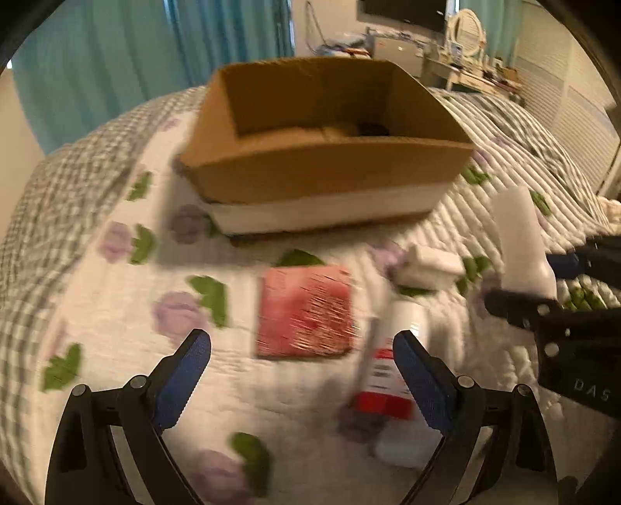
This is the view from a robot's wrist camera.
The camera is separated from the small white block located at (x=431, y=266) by 167 mm.
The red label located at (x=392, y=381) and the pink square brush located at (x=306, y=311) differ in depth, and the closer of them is the red label.
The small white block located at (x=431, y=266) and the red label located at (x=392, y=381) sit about 93 mm from each other.
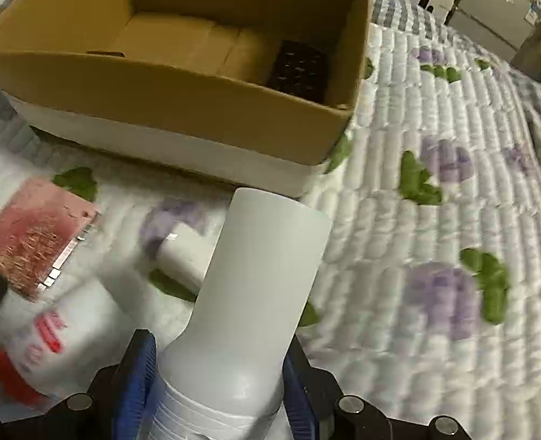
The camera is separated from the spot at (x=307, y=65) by 264 mm.
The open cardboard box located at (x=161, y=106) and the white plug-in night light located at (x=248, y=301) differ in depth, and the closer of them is the white plug-in night light.
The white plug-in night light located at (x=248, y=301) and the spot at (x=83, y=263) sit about 137 mm from each other.
